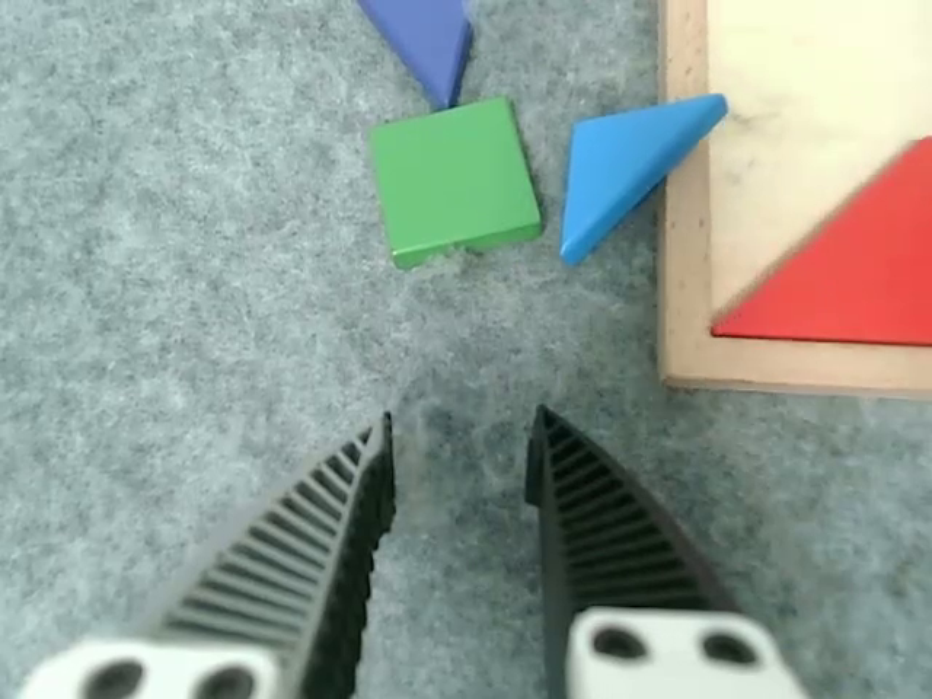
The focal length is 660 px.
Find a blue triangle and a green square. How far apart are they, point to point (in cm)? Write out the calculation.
Blue triangle: at (626, 152), depth ≈ 14.7 cm
Green square: at (452, 168), depth ≈ 15.5 cm
Gap in the image plane ≈ 3.9 cm
Depth gap = 15.5 - 14.7 = 0.8 cm
Straight-line distance = √(gap in the image plane² + depth gap²) = √(3.9² + 0.8²) = 4.0 cm
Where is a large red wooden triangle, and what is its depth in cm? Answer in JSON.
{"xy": [859, 283], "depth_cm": 14.2}
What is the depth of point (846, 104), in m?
0.158
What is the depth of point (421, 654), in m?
0.142
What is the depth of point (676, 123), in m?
0.143
